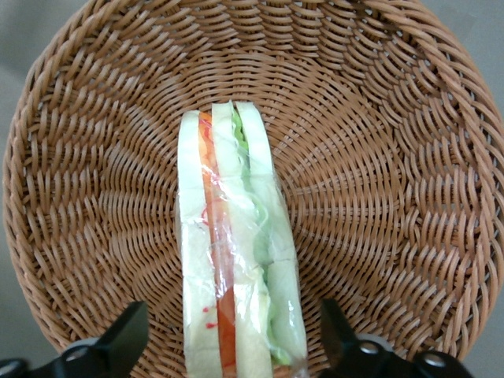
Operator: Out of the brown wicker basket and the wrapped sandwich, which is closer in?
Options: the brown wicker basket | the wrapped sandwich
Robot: the wrapped sandwich
